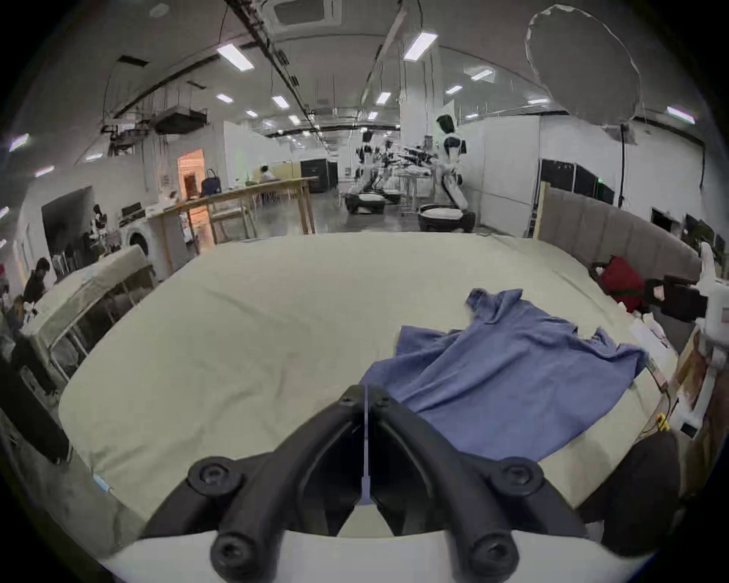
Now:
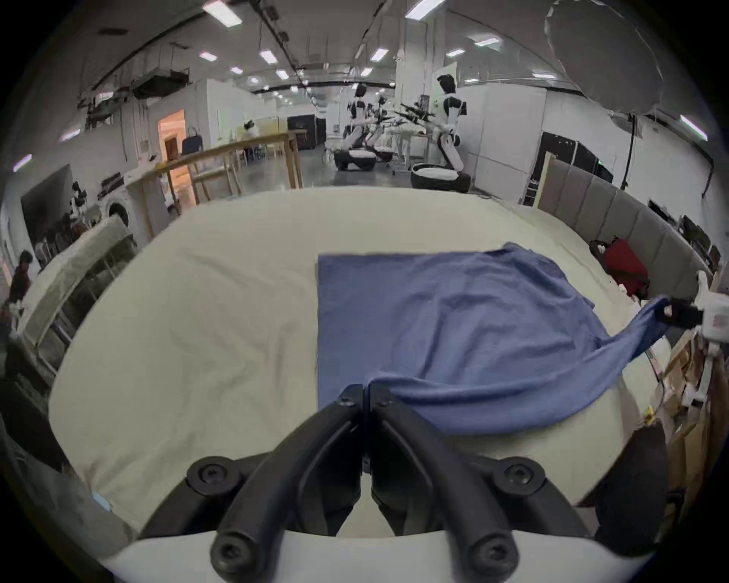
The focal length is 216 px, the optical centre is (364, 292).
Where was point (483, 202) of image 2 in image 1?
[482, 240]
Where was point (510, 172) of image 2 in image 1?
[512, 205]
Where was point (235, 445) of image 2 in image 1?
[240, 448]
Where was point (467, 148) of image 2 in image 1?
[471, 185]
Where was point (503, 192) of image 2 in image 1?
[507, 226]
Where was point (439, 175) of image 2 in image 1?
[445, 214]
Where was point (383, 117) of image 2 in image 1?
[389, 160]
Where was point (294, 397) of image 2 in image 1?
[294, 411]
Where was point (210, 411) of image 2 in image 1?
[221, 419]
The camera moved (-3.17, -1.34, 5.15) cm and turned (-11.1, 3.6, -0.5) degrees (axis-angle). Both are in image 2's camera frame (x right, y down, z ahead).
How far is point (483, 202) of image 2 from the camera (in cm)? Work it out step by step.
In image 1: (482, 240)
Lens distortion: too large to triangulate
Depth by eye ≈ 90.1 cm
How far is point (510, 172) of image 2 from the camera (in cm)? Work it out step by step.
In image 1: (512, 205)
Lens distortion: too large to triangulate
Depth by eye ≈ 213.3 cm
